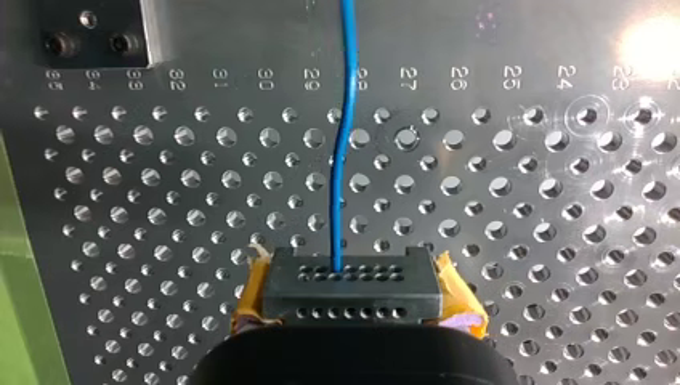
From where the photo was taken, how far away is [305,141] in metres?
0.212

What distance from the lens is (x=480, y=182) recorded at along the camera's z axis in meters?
0.206

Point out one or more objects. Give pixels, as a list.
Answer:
- cable (345, 121)

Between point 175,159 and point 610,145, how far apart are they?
18.6cm

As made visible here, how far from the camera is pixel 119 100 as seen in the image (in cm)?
21.8

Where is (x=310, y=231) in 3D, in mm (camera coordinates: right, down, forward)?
(-15, 12, 226)

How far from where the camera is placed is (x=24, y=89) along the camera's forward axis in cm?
22.3

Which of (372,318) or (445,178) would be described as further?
(445,178)

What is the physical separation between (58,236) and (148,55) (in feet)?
0.368

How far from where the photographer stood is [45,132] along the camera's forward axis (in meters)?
0.230

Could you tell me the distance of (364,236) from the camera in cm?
22.3

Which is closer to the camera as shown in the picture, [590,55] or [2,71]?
[590,55]

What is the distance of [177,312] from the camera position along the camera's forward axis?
10.05 inches

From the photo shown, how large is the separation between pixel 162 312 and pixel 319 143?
128 mm

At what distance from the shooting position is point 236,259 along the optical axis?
9.46 inches

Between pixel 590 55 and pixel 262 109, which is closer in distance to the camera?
pixel 590 55

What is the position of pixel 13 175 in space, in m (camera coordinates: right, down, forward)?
(-0.164, -0.015, 0.241)

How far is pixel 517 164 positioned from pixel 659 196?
0.191 ft
